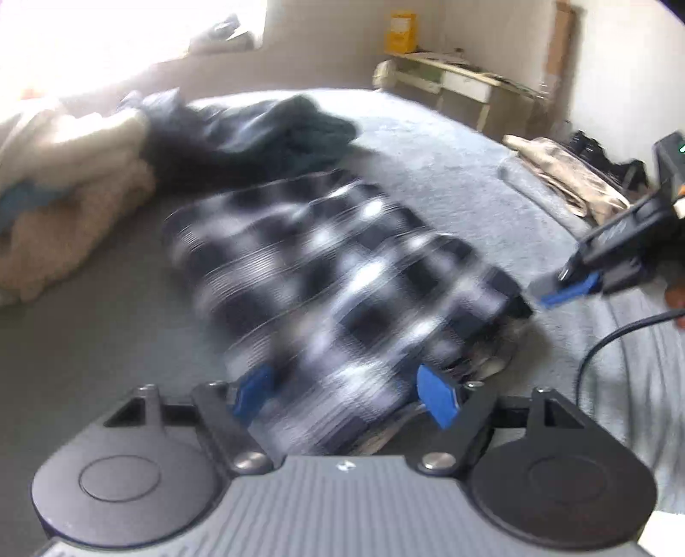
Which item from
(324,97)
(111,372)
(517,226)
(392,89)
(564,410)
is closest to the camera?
(564,410)

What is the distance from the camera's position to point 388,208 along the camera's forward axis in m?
0.304

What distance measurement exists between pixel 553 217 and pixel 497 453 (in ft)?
1.755

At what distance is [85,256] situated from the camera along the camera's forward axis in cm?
26.3

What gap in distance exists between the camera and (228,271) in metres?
0.232

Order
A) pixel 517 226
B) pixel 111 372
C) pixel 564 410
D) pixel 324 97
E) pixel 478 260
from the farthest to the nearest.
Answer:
pixel 324 97
pixel 517 226
pixel 478 260
pixel 111 372
pixel 564 410

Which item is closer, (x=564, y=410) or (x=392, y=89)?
(x=564, y=410)

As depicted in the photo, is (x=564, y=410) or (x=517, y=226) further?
(x=517, y=226)

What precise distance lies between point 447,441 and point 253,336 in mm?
165

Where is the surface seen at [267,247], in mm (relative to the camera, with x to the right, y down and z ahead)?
(-62, -41, 254)

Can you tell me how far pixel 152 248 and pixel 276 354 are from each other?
0.675ft

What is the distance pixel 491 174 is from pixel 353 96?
1.913 feet

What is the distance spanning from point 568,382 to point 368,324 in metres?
0.202

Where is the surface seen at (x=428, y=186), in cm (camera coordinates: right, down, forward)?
(12.9, -17.0, 46.1)

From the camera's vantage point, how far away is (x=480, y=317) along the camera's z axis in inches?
9.36

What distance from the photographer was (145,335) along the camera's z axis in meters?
0.226

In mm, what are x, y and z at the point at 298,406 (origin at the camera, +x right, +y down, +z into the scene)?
(-27, 64, 184)

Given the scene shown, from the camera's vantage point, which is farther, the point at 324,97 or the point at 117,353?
the point at 324,97

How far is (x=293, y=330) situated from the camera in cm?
21.6

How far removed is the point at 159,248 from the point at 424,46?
73.87 inches

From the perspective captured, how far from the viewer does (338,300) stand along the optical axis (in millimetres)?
236

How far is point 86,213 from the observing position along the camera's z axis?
0.849 ft

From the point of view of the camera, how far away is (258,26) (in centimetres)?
121.6
